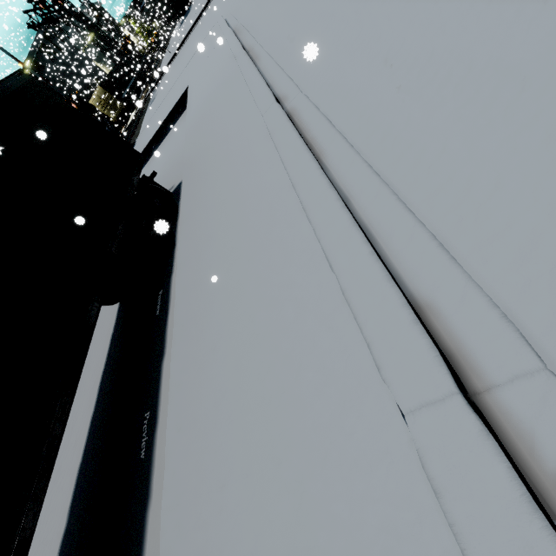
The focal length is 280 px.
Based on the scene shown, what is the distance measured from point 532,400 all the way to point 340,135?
315cm

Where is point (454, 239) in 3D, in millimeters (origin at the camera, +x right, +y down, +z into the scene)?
(1313, -287, 2064)

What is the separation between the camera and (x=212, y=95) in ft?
27.3

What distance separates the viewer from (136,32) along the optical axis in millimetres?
78438

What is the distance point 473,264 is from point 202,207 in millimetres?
4359

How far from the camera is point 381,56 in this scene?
3639 mm

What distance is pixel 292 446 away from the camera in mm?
1976

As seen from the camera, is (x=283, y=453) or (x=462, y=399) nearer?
(x=462, y=399)

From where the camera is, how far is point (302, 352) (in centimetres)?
225

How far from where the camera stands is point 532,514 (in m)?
1.13

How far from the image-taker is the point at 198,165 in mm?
6359

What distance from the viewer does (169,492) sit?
2643mm

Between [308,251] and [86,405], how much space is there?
6.81m

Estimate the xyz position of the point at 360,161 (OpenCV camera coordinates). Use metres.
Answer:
(0.88, -1.25, 2.98)

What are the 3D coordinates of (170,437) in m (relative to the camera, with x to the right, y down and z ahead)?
(-1.15, 1.71, 2.97)

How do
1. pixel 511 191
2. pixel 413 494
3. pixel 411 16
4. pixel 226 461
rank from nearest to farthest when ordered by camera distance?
1. pixel 413 494
2. pixel 511 191
3. pixel 226 461
4. pixel 411 16

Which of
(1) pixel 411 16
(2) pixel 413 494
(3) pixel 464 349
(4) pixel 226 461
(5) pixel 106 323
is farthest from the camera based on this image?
(5) pixel 106 323

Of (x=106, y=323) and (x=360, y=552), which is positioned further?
(x=106, y=323)

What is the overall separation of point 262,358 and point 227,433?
28.2 inches

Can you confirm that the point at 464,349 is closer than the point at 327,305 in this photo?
Yes

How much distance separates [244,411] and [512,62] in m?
3.71

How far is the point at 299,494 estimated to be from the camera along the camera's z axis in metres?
1.81

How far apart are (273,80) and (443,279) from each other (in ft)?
19.2
